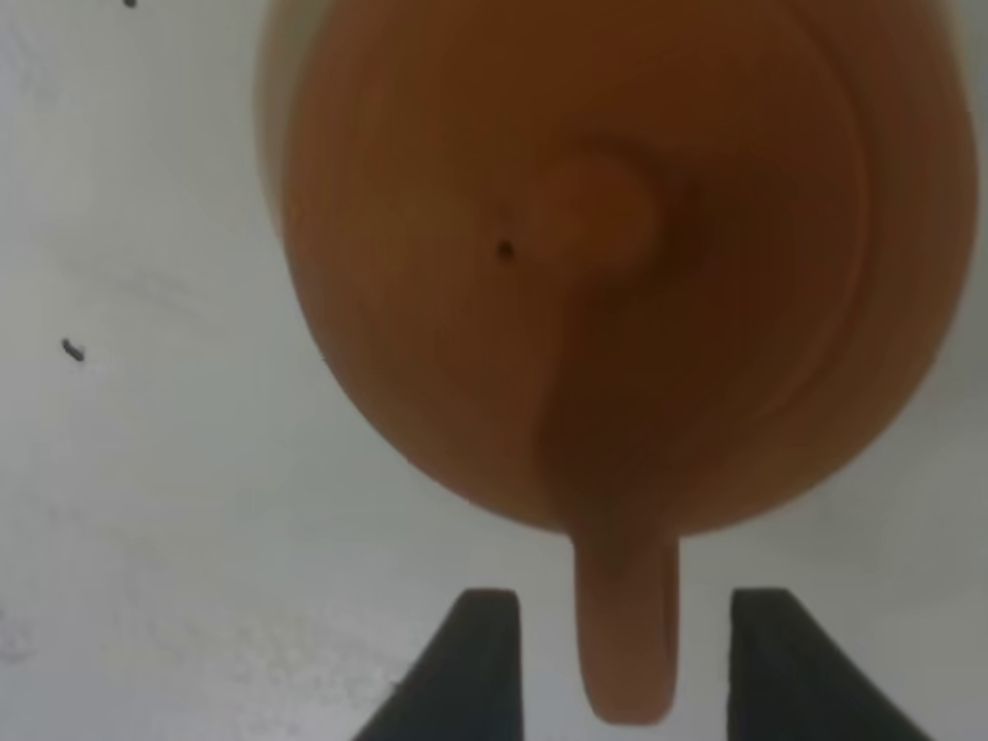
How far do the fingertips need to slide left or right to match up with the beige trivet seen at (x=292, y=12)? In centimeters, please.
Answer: 5.0 to the left
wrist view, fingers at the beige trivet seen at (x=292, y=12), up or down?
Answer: up
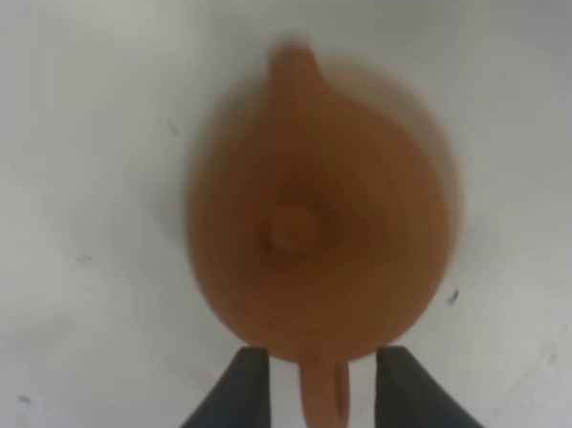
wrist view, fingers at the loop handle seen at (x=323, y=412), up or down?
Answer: down
